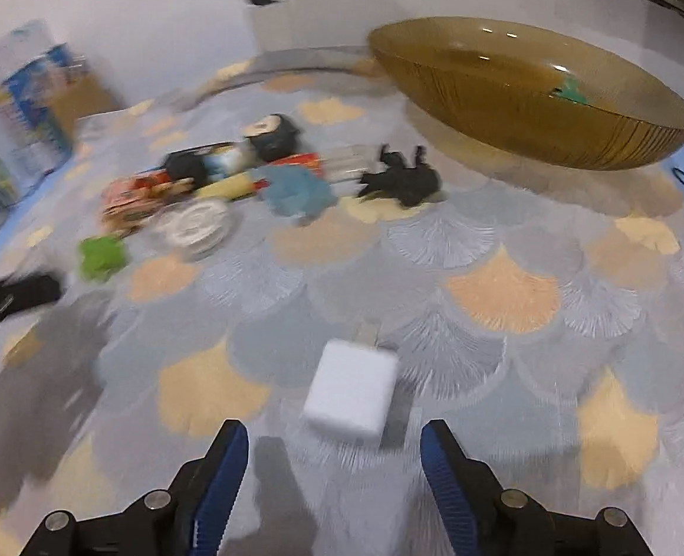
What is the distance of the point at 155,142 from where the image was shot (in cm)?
36.8

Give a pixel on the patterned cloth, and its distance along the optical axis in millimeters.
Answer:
[503,293], 156 millimeters

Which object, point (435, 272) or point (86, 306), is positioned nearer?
point (435, 272)

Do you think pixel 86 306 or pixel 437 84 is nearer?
pixel 437 84

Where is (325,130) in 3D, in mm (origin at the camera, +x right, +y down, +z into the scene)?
(-13, -124, 287)

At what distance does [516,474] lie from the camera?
104 mm

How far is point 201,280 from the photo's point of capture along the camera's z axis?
195mm

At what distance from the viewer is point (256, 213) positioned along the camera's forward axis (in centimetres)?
22.7

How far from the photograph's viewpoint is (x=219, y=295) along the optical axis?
18.5cm

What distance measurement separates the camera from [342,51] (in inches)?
13.19

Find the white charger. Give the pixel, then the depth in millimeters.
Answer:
(351, 388), 115 millimeters

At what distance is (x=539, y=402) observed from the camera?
0.393 feet

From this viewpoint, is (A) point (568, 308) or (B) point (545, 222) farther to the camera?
(B) point (545, 222)

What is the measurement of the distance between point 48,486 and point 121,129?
498mm

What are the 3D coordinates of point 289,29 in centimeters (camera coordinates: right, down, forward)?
(-5.3, -27.6, 32.7)

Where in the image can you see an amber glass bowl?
(533, 92)

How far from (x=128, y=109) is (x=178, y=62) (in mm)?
104

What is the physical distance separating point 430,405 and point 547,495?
0.190 ft

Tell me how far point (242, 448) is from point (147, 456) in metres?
0.067

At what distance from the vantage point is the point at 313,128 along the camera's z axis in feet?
0.956
